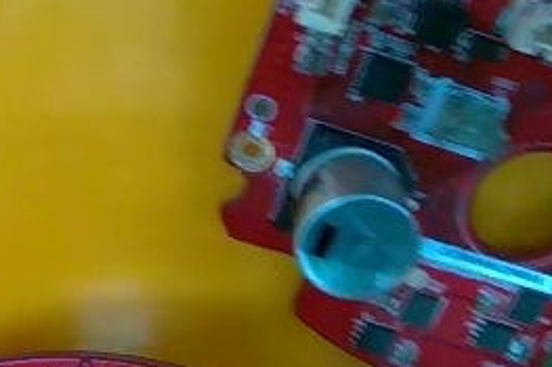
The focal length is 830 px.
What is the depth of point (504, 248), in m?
0.130
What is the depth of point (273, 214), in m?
0.124
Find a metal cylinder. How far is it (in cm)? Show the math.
Location: (353, 223)
Edges: (356, 147), (356, 298)
Span in pixels = 298 − 147 = 151 px
True span ≈ 2.1 cm
Depth = focal length × true span / span in pixels = 830 × 2.1 / 151 = 11.5 cm
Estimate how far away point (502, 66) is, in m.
0.111
